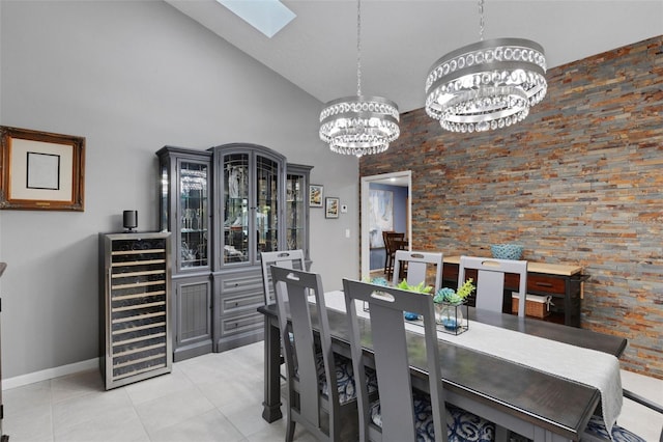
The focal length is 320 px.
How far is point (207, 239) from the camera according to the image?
339 centimetres

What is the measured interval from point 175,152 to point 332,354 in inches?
99.8

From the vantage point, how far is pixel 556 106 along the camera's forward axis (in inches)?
130

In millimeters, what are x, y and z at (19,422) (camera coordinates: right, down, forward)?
(-2146, 1384, 2209)

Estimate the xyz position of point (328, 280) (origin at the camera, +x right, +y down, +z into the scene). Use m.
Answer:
(-0.04, 0.90, 4.86)

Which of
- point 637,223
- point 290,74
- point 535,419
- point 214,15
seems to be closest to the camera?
point 535,419

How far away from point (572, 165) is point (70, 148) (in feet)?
15.6

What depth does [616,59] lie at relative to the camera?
2.94 metres

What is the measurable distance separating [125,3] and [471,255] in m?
4.60

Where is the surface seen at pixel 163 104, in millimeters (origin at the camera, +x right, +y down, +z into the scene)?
(-1773, -1228, 3387)

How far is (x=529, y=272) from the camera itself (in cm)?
307

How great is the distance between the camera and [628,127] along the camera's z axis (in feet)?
9.48

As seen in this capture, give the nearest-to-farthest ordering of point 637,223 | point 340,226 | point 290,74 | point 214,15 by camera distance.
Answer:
point 637,223
point 214,15
point 290,74
point 340,226

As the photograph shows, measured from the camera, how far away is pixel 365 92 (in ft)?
14.2

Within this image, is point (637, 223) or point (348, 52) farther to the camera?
point (348, 52)

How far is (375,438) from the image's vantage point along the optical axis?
4.85 ft

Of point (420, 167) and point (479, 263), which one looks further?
point (420, 167)

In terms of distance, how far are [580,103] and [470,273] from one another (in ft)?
6.51

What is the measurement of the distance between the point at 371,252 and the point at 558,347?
6.88 metres

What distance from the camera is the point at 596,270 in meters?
3.07

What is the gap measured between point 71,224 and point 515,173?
4499mm

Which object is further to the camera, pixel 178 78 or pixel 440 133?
pixel 440 133

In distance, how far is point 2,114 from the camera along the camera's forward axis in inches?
103
